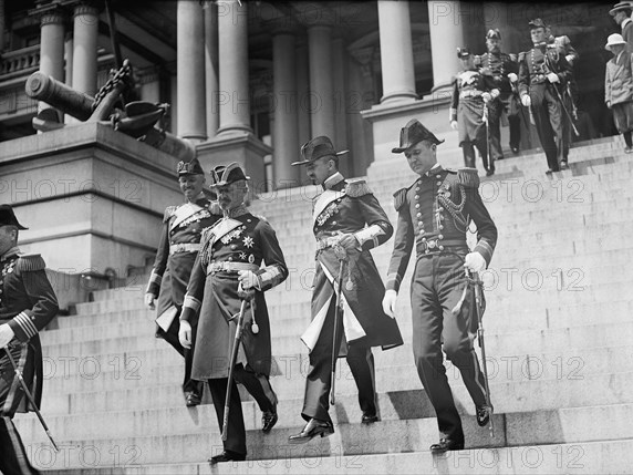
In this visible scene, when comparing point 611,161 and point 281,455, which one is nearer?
point 281,455

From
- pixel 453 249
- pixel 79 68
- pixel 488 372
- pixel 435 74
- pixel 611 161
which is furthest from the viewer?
pixel 79 68

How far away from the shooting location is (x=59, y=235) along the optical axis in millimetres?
12269

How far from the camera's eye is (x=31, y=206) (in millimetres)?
12630

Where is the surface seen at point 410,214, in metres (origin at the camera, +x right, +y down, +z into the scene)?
(0.64, -0.16, 6.72)

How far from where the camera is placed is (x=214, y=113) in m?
21.8

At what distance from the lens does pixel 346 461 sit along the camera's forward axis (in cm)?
633

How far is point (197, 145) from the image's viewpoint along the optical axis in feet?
65.8

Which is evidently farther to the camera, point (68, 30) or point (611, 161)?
point (68, 30)

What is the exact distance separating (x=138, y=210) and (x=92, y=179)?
0.99 meters

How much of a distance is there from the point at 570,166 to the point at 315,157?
698cm

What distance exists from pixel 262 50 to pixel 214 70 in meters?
6.15

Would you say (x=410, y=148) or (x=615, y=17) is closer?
(x=410, y=148)

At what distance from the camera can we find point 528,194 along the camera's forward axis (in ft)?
39.1

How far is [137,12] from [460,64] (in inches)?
455

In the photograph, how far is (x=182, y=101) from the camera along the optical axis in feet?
70.9

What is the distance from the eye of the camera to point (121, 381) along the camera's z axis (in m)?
9.30

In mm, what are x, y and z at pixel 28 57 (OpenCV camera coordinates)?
(-8762, -5483, 29874)

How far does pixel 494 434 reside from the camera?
6418 mm

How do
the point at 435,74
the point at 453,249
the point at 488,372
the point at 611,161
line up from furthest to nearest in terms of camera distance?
the point at 435,74, the point at 611,161, the point at 488,372, the point at 453,249

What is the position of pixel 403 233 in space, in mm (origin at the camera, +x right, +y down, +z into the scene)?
(597, -30, 6740)

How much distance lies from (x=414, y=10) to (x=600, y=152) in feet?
37.4

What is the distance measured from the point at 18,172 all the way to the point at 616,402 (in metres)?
8.90
